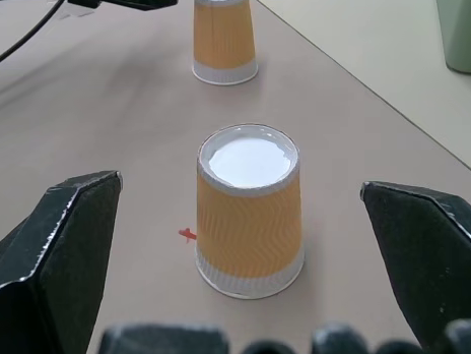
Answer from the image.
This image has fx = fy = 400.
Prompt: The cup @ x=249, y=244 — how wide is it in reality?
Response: 5.6 cm.

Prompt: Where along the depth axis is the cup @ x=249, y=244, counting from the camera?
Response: 20.9 cm.

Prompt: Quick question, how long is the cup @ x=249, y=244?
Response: 10.0 cm.

